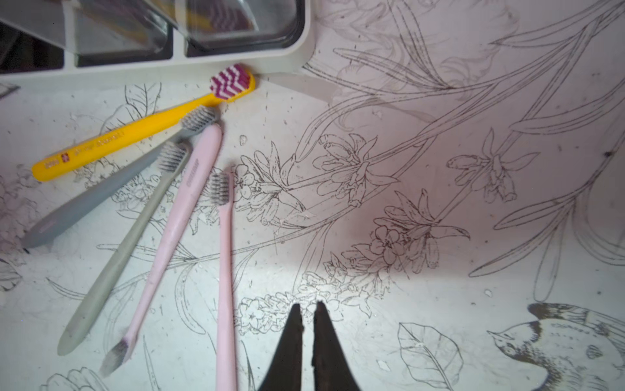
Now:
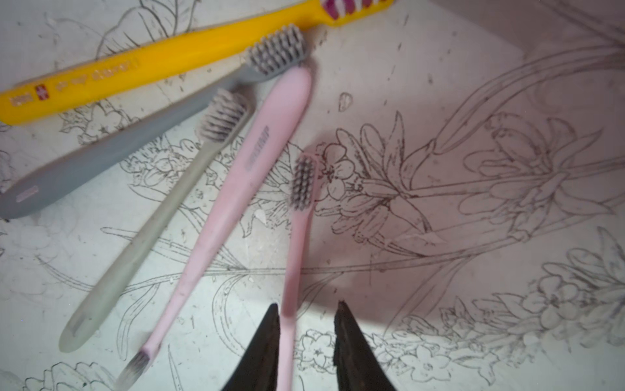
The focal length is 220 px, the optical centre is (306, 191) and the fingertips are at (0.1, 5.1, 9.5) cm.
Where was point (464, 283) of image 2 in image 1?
[333, 241]
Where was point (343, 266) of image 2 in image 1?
[258, 243]
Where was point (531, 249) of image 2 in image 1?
[364, 211]
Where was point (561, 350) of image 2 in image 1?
[403, 279]
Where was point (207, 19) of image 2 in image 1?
[164, 106]
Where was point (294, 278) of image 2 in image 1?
[225, 256]
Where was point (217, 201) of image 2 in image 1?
[172, 210]
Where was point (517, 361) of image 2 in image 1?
[380, 294]
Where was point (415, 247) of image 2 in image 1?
[298, 222]
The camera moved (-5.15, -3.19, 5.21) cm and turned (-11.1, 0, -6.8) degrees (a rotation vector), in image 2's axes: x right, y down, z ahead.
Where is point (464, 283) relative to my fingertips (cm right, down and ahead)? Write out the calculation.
In image 1: (333, 241)
Lens distortion: small
Corrected for the turn = (333, 241) rotated by (11.1, 0, 6.8) degrees = (329, 200)
Parallax in x = 329 − 464 = -135 px
Pixels from centre = 329 − 306 = 23 px
Depth = (focal length × move right − pixels from centre × move ahead) ÷ parallax = (220 × (-5.15) − 23 × 5.21) ÷ (-135) = (-1133 − 119.83) ÷ (-135) = -1252.83 ÷ (-135) = 9.3 cm
Right of the camera ≈ 6.7 cm
Down from the camera ≈ 3.6 cm
From the fingertips = (right, down, depth) − fingertips = (6.7, 3.6, 9.3) − (0.1, 5.1, 9.5) = (6.6, -1.5, -0.2) cm
Between the fingers? no
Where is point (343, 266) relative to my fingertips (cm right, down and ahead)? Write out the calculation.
In image 1: (258, 243)
Lens distortion: small
Corrected for the turn = (258, 243) rotated by (11.1, 0, 6.8) degrees = (256, 194)
Parallax in x = 256 − 343 = -87 px
Pixels from centre = 256 − 306 = -50 px
Depth = (focal length × move right − pixels from centre × move ahead) ÷ parallax = (220 × (-5.15) − (-50) × 5.21) ÷ (-87) = (-1133 − (-260.5)) ÷ (-87) = -872.5 ÷ (-87) = 10.0 cm
Right of the camera ≈ 1.7 cm
Down from the camera ≈ 3.2 cm
From the fingertips = (right, down, depth) − fingertips = (1.7, 3.2, 10.0) − (0.1, 5.1, 9.5) = (1.6, -1.9, 0.5) cm
Between the fingers? maybe
